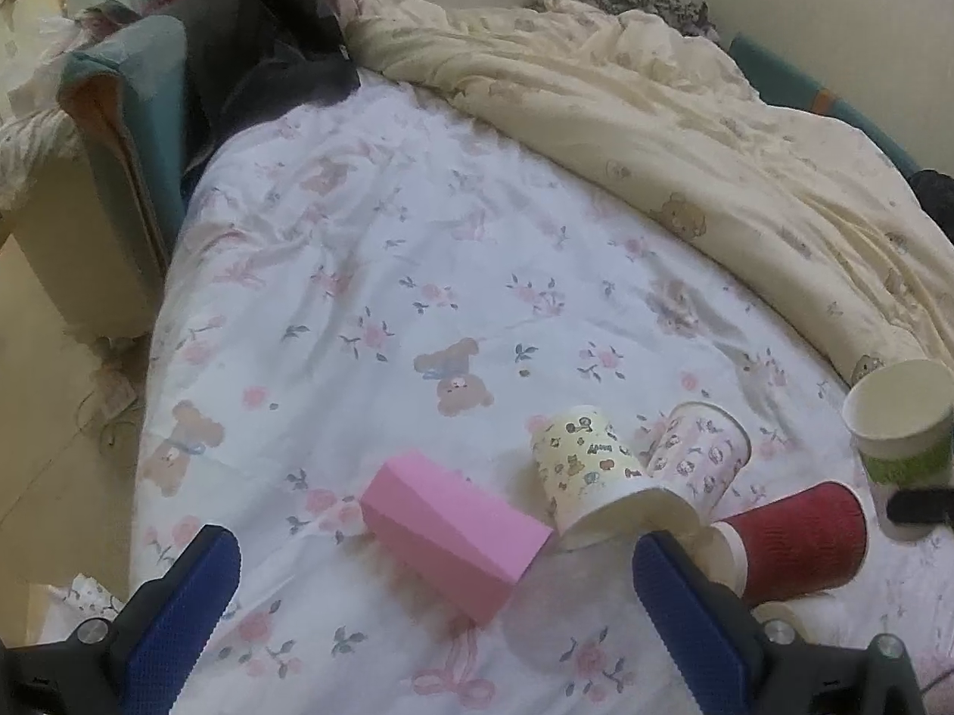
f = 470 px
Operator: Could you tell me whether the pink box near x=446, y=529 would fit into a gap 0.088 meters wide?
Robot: Yes
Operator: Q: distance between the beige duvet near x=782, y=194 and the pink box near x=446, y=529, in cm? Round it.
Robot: 64 centimeters
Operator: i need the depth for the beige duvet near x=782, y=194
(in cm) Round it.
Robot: That's 47 centimeters.
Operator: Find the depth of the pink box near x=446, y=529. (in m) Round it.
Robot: Somewhere near 0.22 meters.
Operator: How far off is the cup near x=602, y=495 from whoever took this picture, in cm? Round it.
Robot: It's roughly 23 centimeters from the lens.
